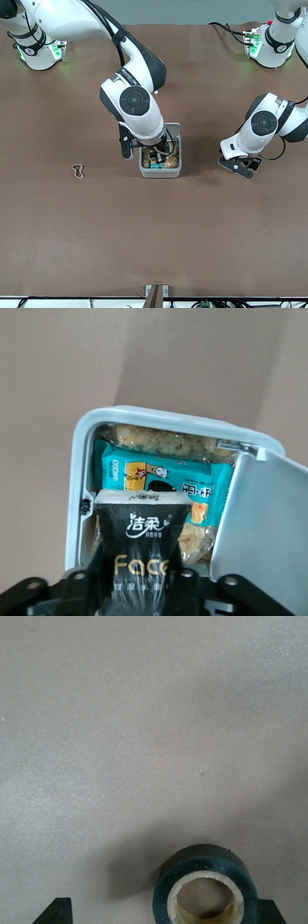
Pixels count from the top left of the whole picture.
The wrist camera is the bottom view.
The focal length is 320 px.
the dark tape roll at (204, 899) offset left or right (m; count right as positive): 0.02
